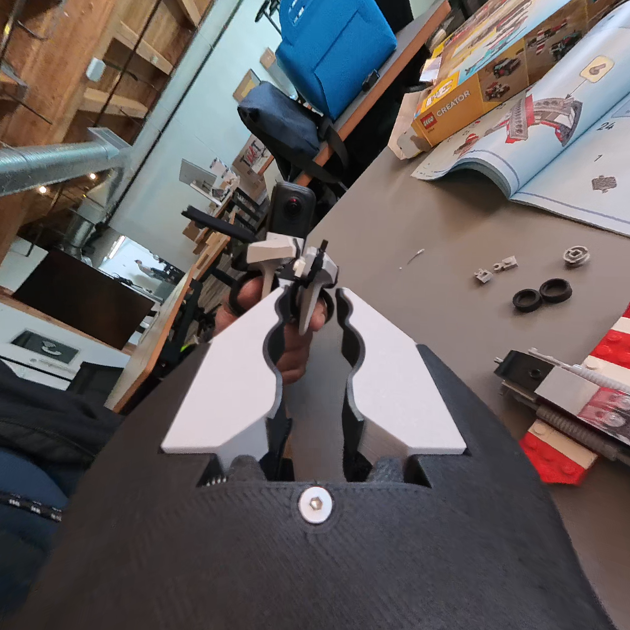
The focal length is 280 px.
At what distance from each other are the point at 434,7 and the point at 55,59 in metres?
4.647

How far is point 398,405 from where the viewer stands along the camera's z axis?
7.4 centimetres

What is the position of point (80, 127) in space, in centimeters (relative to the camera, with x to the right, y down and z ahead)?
(-380.6, -303.0, 453.8)

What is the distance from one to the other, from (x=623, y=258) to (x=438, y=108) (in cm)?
27.8

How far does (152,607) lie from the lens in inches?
1.55

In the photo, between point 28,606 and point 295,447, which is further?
point 295,447

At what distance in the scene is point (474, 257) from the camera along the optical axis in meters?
0.228

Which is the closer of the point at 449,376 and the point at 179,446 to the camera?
the point at 179,446

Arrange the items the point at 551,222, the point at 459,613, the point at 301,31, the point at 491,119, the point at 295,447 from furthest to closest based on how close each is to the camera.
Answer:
the point at 301,31 > the point at 491,119 > the point at 295,447 > the point at 551,222 > the point at 459,613

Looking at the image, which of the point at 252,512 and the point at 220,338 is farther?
the point at 220,338

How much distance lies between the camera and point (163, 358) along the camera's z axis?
1405mm

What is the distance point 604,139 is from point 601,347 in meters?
0.161

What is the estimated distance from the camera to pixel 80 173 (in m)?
4.090

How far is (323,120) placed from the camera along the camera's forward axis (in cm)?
102.5

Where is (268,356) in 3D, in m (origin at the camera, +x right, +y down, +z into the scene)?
(-0.016, 0.014, 0.093)

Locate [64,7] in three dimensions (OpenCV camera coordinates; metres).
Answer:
(-2.733, -3.348, 3.048)

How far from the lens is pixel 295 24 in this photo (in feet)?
2.706

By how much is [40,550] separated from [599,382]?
334 mm

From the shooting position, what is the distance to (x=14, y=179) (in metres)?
2.946

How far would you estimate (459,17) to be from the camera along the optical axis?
2.882 m

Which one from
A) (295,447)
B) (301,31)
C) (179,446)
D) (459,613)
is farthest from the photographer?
(301,31)

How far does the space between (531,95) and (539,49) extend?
11.2 centimetres

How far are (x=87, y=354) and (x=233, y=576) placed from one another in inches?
250.49
